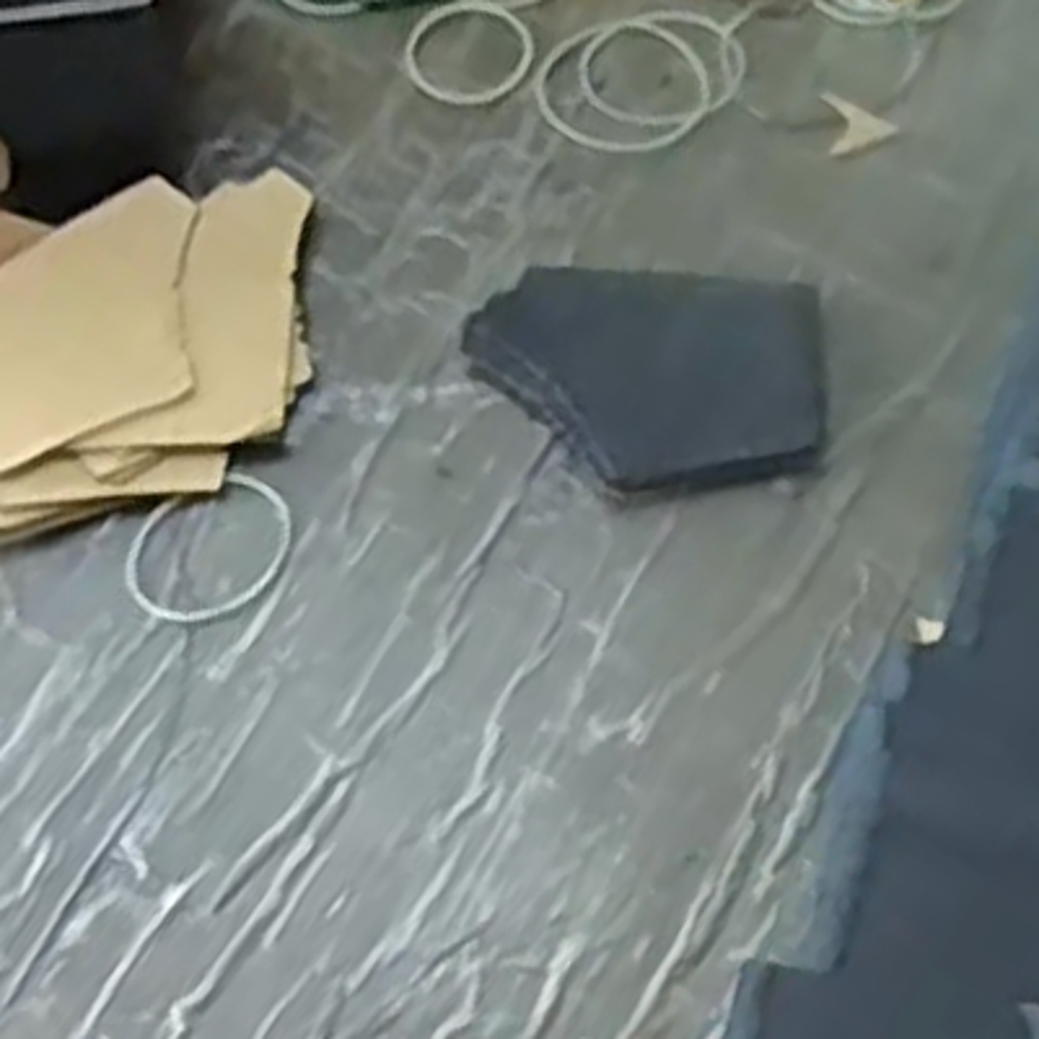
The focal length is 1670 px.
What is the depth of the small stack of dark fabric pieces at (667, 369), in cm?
48.9
